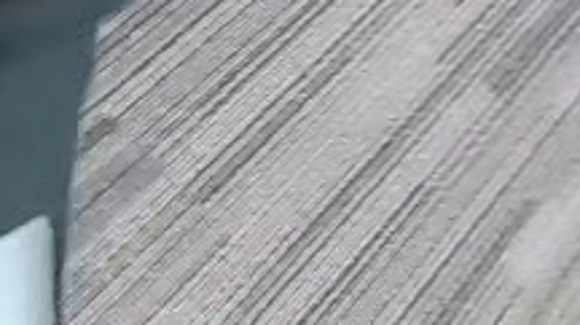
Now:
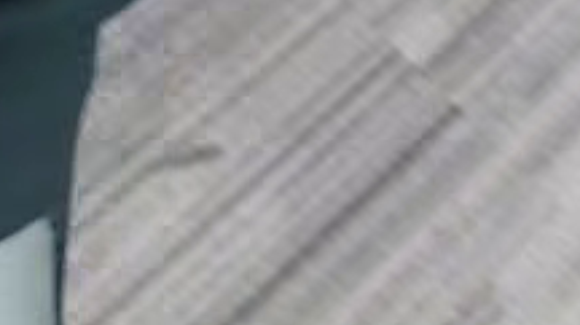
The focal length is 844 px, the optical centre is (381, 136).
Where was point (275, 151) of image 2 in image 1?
out of view
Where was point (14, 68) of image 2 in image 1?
on the gripper
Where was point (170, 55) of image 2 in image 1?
out of view
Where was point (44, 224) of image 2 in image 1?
on the gripper
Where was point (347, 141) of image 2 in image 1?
out of view
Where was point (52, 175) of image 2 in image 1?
on the gripper
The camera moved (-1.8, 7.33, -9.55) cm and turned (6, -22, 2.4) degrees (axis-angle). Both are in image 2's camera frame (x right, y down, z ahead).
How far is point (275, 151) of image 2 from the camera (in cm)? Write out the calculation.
Match in image 1: out of view, so can't triangulate
Depth by eye ≈ 64.6 cm
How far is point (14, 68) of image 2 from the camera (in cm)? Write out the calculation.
Match in image 1: it moves with the camera, so can't triangulate
Depth by eye ≈ 5.5 cm
